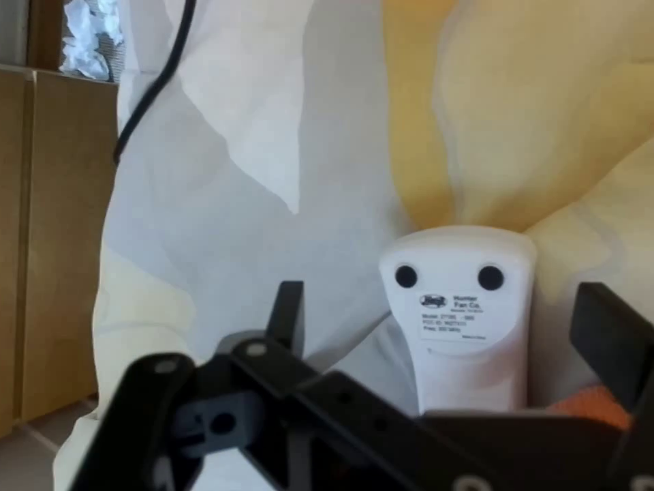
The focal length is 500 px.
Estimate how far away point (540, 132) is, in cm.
19.8
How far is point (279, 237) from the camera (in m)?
0.257
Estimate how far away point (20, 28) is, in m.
1.420
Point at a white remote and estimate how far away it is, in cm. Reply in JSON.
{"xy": [456, 270], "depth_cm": 19.8}
